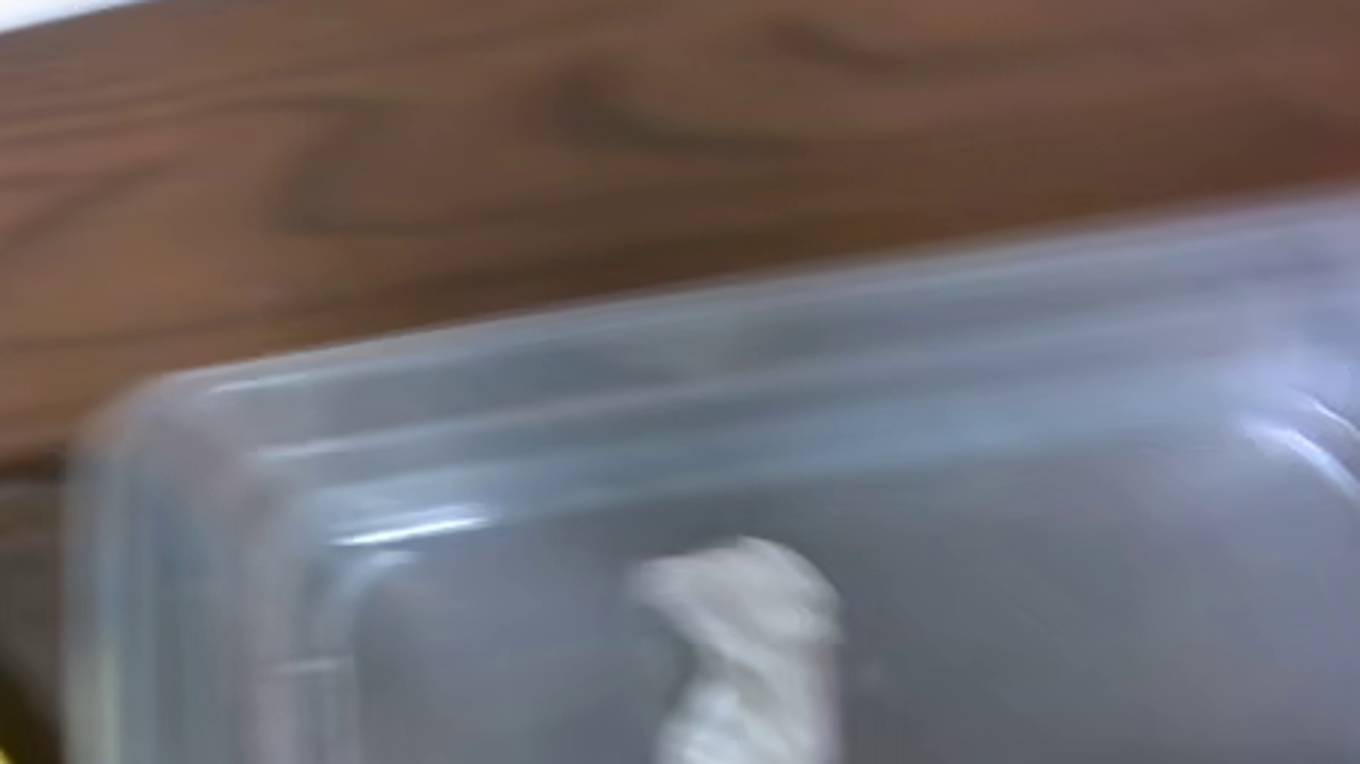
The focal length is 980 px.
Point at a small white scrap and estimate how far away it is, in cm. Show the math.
Position in the image: (747, 738)
Edge pixels: (661, 735), (836, 712)
Apparent size = √((836 − 661)² + (735 − 712)²) = 177 px
Physical size ≈ 4.6 cm
Depth = focal length × physical size / apparent size = 980 × 4.6 / 177 = 25.5 cm
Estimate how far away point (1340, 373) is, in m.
0.251
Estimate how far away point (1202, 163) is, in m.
0.292
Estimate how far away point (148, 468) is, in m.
0.171
